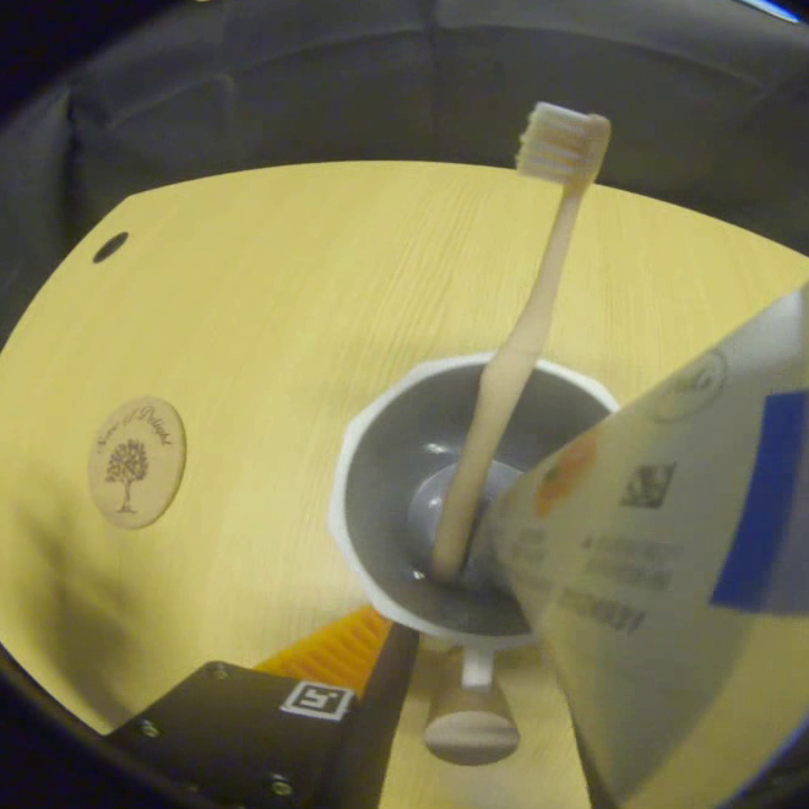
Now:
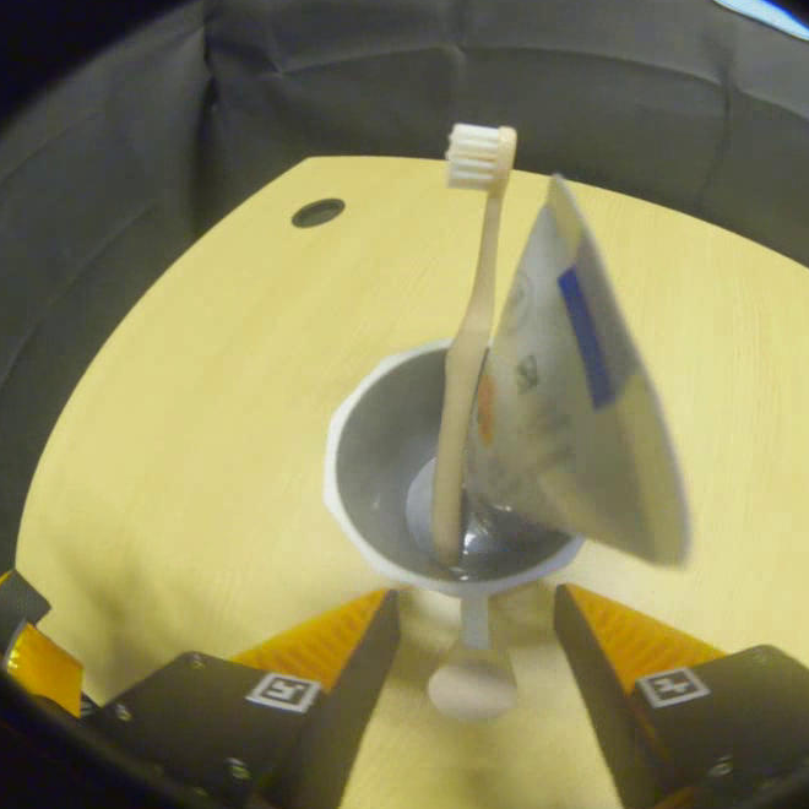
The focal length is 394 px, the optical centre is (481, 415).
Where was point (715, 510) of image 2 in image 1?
[334, 447]
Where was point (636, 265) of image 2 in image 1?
[323, 219]
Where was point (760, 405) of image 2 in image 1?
[426, 322]
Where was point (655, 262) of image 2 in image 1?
[346, 211]
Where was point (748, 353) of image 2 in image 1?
[426, 271]
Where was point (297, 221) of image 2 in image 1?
[98, 258]
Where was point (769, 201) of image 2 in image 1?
[514, 118]
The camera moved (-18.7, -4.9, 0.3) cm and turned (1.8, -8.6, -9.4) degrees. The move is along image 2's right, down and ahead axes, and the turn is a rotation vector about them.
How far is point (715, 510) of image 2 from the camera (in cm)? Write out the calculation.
Same point in image 1: (334, 447)
Lens distortion: too large to triangulate
Estimated depth ≈ 19.8 cm
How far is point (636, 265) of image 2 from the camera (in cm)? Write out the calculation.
Same point in image 1: (323, 219)
Lens distortion: too large to triangulate
Estimated depth ≈ 28.8 cm
